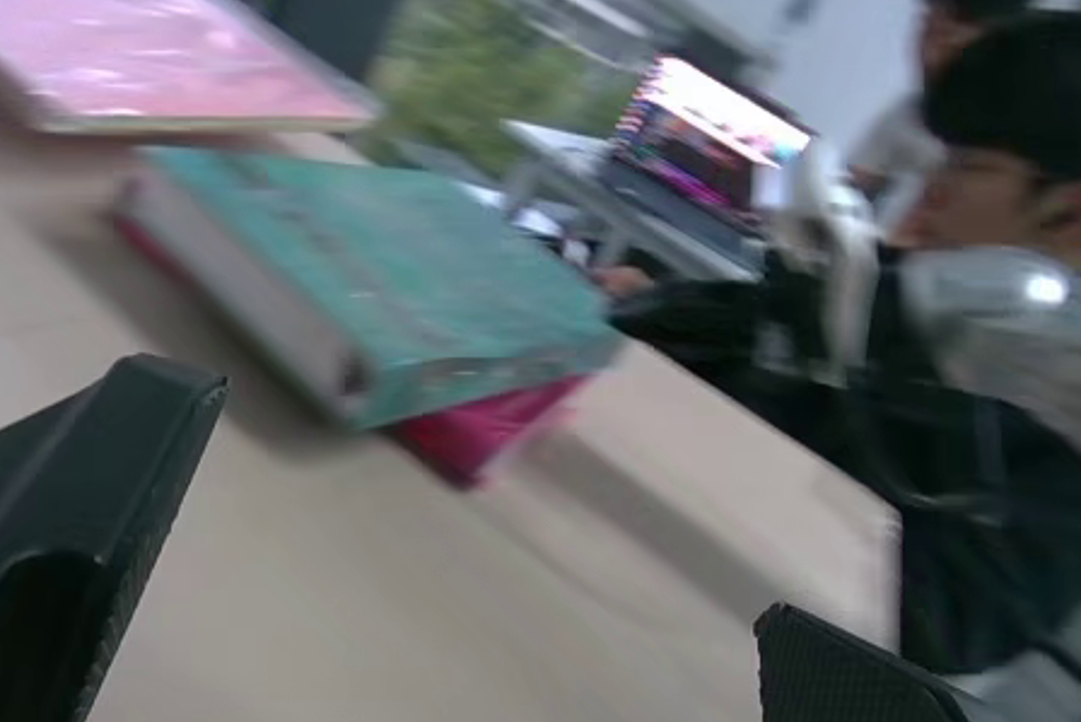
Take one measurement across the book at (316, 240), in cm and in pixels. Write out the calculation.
True span ≈ 17.5 cm
Edge pixels: (197, 150), (515, 391)
Span in pixels = √((515 - 197)² + (391 - 150)²) = 399 px
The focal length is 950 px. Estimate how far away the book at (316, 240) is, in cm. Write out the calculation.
Depth = focal length × true span / span in pixels = 950 × 17.5 / 399 = 41.7 cm
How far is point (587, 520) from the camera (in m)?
0.435
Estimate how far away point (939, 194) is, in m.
0.863
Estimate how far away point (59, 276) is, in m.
0.380
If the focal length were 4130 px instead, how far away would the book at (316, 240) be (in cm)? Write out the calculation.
Depth = focal length × true span / span in pixels = 4130 × 17.5 / 399 = 181.1 cm
